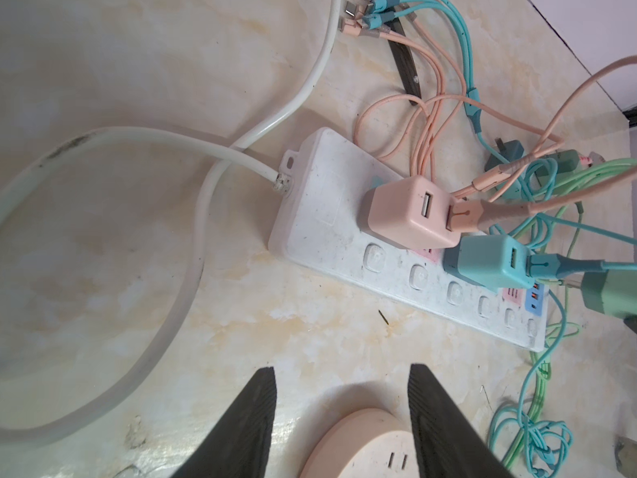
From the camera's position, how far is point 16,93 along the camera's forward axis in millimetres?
124

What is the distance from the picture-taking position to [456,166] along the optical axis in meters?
0.26

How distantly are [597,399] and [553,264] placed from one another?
456 millimetres

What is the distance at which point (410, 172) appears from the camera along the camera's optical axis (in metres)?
0.23

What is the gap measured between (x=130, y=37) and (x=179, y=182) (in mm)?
71

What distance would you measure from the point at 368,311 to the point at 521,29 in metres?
0.41

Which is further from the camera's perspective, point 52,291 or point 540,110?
point 540,110

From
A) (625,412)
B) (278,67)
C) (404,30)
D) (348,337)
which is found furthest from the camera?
(625,412)

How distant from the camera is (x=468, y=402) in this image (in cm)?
25.9

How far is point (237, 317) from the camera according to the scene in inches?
6.45

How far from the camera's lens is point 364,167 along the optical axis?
6.73 inches

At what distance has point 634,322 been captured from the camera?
18.0cm

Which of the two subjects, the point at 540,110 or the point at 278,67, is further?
the point at 540,110

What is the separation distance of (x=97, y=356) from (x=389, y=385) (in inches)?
7.28

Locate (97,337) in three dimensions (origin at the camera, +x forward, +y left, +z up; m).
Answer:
(0.136, 0.101, -0.042)

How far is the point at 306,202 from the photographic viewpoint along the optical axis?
0.499 feet

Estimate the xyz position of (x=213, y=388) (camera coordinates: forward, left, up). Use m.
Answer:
(0.158, 0.057, -0.077)
